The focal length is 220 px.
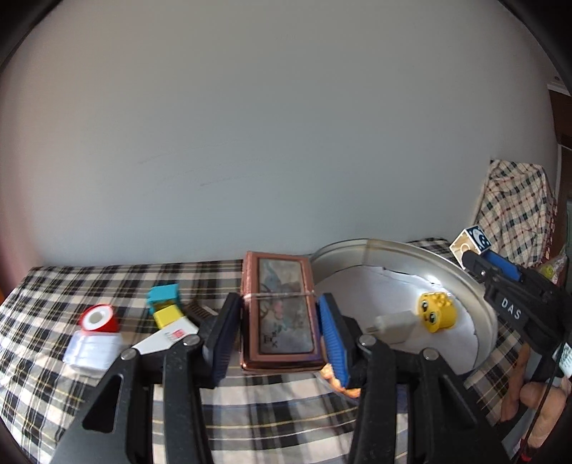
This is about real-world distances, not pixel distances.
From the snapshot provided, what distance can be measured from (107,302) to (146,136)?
285 millimetres

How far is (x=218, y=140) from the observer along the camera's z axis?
0.324m

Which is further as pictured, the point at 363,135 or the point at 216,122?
the point at 363,135

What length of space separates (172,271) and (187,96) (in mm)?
307

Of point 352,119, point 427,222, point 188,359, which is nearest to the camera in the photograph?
point 188,359

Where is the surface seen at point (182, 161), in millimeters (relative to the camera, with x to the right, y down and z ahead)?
(-165, -138, 326)

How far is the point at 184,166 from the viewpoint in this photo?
330 millimetres

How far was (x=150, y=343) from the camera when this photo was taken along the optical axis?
0.183m

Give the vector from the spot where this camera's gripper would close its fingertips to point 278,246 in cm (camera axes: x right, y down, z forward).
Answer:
(-0.3, -2.9, 29.5)

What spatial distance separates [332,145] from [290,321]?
34.2cm

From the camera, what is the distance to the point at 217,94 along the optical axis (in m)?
0.288

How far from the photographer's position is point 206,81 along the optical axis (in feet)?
0.894

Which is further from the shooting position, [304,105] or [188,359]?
[304,105]

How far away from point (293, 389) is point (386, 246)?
269 mm

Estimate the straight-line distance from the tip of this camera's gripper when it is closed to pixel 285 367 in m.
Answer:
0.042

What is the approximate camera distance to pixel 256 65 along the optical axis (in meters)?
0.273

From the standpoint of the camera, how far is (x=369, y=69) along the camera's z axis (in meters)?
0.296

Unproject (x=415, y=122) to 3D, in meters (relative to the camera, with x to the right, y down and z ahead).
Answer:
(0.297, -0.265, 0.362)

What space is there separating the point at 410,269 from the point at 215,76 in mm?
461

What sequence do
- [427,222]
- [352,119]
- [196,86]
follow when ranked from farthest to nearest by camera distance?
[427,222]
[352,119]
[196,86]

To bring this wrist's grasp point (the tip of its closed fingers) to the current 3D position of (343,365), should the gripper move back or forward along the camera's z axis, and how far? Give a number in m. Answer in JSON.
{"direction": "back", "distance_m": 0.059}

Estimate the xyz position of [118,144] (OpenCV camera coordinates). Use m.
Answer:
(-0.288, -0.177, 0.284)

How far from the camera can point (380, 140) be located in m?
0.370

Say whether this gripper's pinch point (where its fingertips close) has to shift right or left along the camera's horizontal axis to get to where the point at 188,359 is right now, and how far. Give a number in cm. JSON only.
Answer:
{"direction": "left", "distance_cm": 3.3}

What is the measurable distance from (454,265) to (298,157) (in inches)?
12.32

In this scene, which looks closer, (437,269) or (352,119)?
(437,269)

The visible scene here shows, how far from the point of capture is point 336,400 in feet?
0.549
